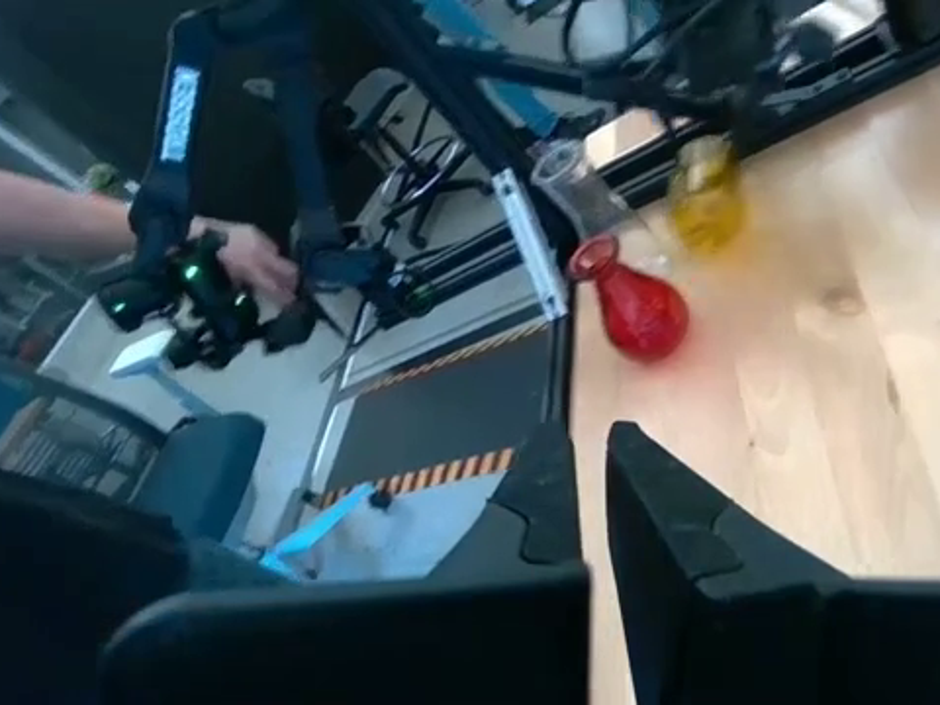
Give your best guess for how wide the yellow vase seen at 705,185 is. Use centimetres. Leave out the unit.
5.8

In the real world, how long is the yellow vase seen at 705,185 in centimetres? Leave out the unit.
9.4

